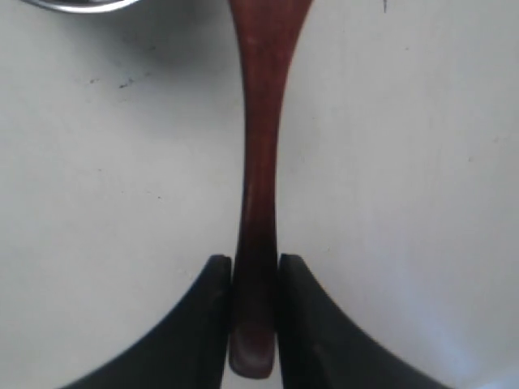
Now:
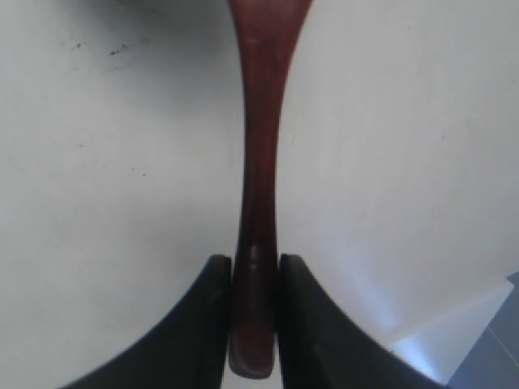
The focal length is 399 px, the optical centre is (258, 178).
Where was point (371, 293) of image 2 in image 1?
[416, 338]
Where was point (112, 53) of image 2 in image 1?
[121, 86]
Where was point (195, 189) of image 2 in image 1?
[208, 214]
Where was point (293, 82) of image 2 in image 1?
[295, 108]
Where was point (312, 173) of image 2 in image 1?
[327, 200]
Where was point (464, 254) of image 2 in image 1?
out of view
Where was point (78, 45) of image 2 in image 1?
[91, 81]
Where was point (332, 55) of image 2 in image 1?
[331, 81]
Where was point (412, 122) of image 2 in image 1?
[429, 146]
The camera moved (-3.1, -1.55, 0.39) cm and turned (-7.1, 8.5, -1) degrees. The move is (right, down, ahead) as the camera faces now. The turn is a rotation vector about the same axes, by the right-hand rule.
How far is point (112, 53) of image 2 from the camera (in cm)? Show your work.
Match in image 1: (121, 86)
Lens distortion: small
With the camera's turn undone = (121, 86) rotated by (7.1, -8.5, 1) degrees = (46, 21)
Disparity in x = 46 - 112 = -66 px
Pixels from centre = 46 - 258 = -212 px
Depth = (focal length * move right - pixels from centre * move ahead) / disparity = (399 * (-3.1) - (-212) * 0.39) / (-66) = (-1236.9 - (-82.68)) / (-66) = -1154.22 / (-66) = 17.5 cm
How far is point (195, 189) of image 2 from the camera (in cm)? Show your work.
Match in image 1: (208, 214)
Lens distortion: small
With the camera's turn undone = (208, 214) rotated by (7.1, -8.5, 1) degrees = (146, 163)
Disparity in x = 146 - 195 = -49 px
Pixels from centre = 146 - 258 = -112 px
Depth = (focal length * move right - pixels from centre * move ahead) / disparity = (399 * (-3.1) - (-112) * 0.39) / (-49) = (-1236.9 - (-43.68)) / (-49) = -1193.22 / (-49) = 24.4 cm
